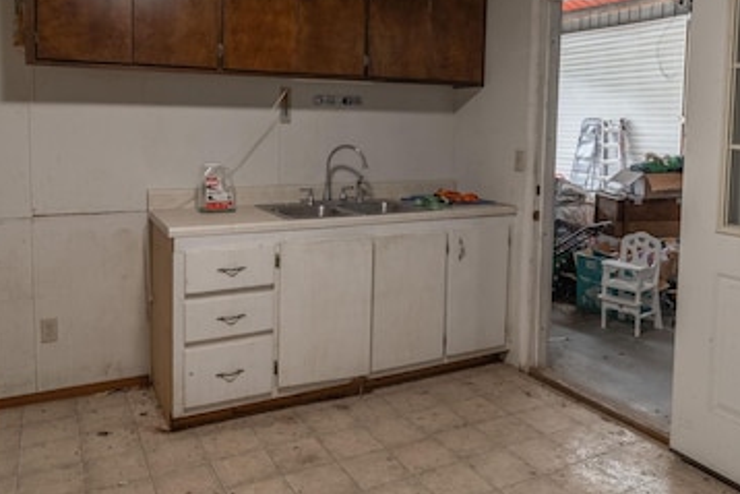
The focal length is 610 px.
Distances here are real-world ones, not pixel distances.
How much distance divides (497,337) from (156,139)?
221 cm

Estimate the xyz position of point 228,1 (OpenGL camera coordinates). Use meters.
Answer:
(-0.69, 1.21, -2.86)

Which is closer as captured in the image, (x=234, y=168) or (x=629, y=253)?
(x=234, y=168)

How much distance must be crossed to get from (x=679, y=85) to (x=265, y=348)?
18.0 ft

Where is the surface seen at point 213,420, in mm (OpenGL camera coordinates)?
(-730, -794, -2938)

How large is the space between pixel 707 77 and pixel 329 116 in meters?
1.96

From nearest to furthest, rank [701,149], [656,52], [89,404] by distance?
[701,149] → [89,404] → [656,52]

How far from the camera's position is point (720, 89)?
236 centimetres

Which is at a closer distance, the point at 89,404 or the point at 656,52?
the point at 89,404

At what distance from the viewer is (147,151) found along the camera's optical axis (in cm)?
310

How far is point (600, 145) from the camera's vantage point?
7089 millimetres

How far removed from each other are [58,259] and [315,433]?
4.92 ft

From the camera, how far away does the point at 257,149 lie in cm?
337

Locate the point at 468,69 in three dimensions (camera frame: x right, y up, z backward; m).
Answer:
(0.59, 1.08, -3.63)

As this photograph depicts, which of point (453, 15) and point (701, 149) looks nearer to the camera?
point (701, 149)

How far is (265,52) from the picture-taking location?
2999mm

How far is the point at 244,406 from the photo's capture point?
2.98 metres

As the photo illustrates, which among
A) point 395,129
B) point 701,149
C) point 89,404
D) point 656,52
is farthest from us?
point 656,52

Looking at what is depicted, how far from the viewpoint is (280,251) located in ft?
9.57

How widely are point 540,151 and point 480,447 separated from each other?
63.2 inches

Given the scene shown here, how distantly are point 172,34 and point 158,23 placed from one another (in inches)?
3.1

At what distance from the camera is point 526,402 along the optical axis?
324cm

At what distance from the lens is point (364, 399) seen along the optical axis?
3234 millimetres
